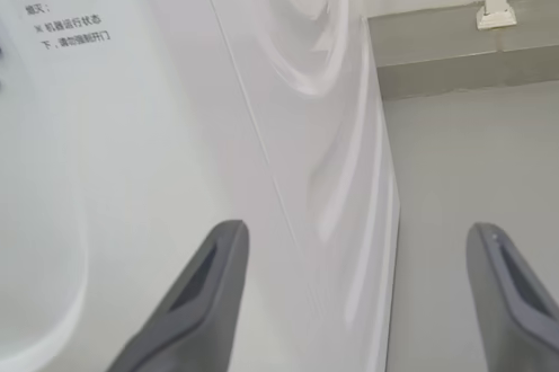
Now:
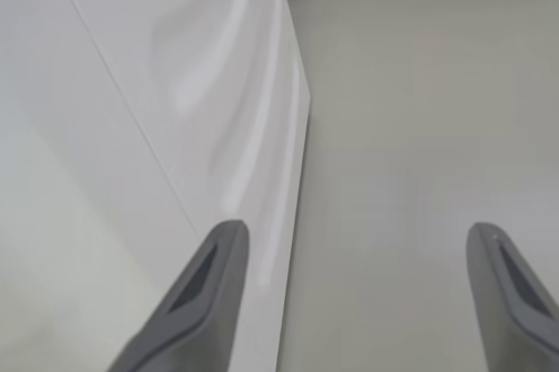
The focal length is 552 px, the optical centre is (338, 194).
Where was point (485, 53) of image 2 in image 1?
out of view
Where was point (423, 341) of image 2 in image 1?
out of view
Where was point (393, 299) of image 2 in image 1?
out of view
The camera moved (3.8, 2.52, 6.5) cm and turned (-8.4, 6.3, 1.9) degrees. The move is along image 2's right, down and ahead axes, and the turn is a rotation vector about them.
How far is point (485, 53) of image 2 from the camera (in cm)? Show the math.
Same point in image 1: out of view, so can't triangulate
Depth by eye ≈ 78.7 cm
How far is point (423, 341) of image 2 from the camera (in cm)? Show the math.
Same point in image 1: out of view, so can't triangulate
Depth by eye ≈ 49.3 cm
